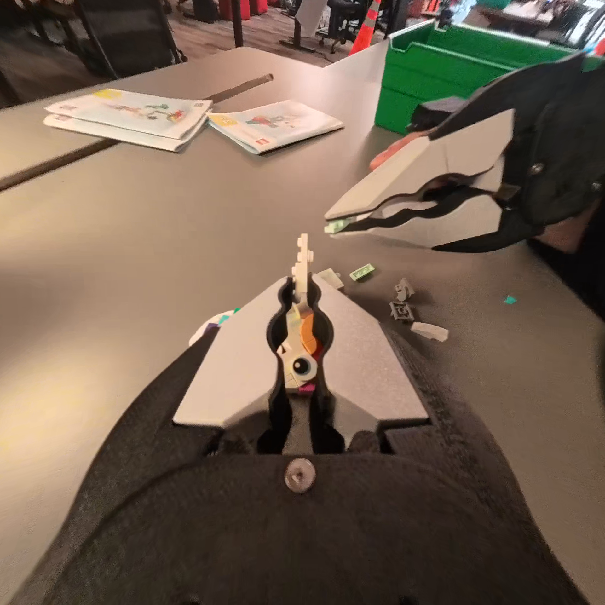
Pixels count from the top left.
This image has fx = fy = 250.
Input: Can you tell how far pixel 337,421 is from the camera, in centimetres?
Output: 7.2
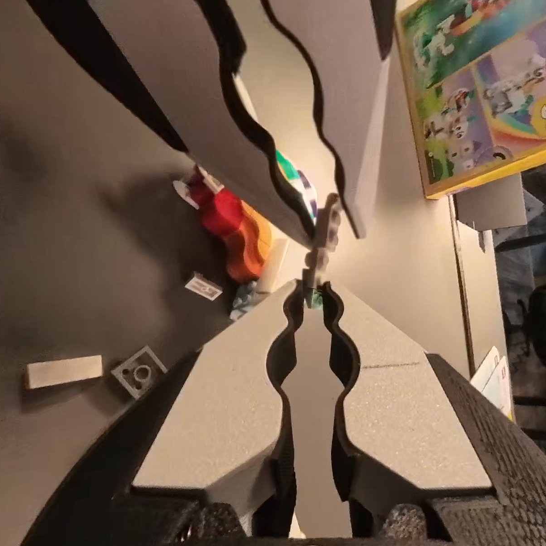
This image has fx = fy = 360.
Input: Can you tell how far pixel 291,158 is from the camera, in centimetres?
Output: 25.2
